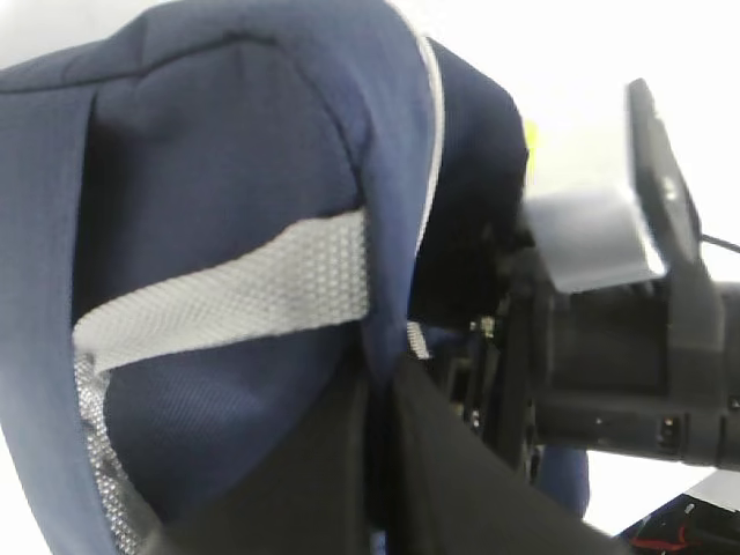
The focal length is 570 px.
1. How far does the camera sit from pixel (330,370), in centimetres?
roughly 11.8 cm
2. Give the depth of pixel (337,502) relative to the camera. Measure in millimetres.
roughly 65 mm
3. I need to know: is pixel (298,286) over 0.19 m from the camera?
no
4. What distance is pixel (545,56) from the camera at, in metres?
roughly 0.411 m
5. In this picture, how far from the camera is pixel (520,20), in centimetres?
roughly 39.7 cm
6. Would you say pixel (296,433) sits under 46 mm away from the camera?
no
